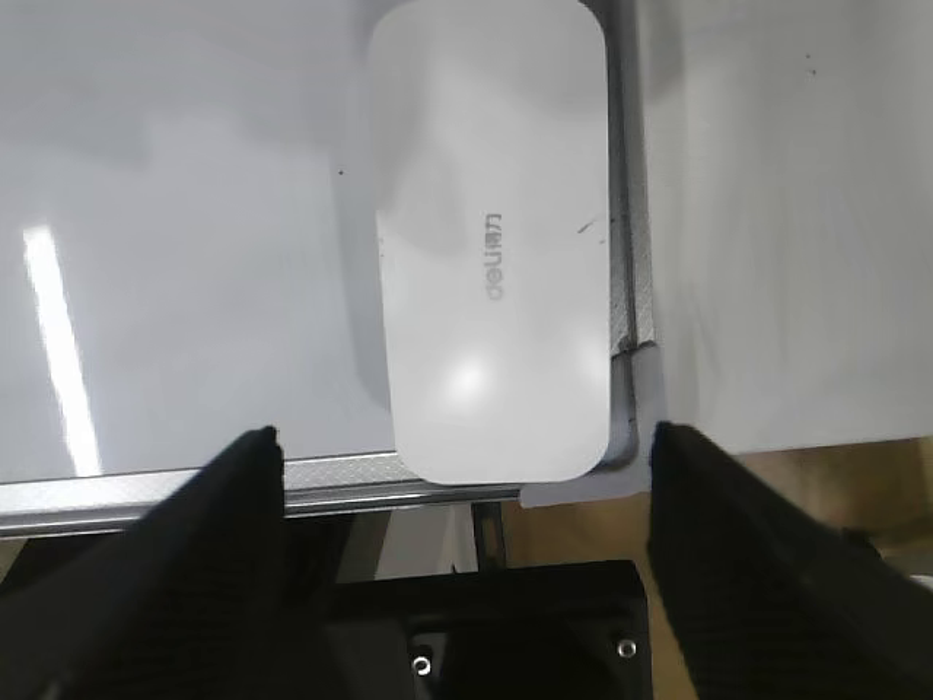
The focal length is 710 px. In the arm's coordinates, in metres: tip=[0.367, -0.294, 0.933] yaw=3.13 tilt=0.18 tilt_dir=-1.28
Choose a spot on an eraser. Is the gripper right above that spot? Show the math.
Eraser: pixel (490, 241)
Where the gripper would land: (472, 339)
Offset right in the image ~ 0.005 m
Offset up in the image ~ 0.028 m
Image right, in the arm's axes = (cos(yaw), sin(yaw)) = (cos(3.13), sin(3.13)) = (-1.000, 0.012)
Image up, in the arm's axes = (-sin(yaw), cos(yaw)) = (-0.012, -1.000)
Move = offset right * image right + offset up * image up = 0.005 * (-1.000, 0.012) + 0.028 * (-0.012, -1.000) = (-0.005, -0.028) m
Target = tip + move = (0.367, -0.294) + (-0.005, -0.028) = (0.362, -0.322) m
Distance to move = sqrt((-0.005)**2 + (-0.028)**2) = 0.028 m
Lined up (within 0.02 m)? 0.028 >= 0.02, so no
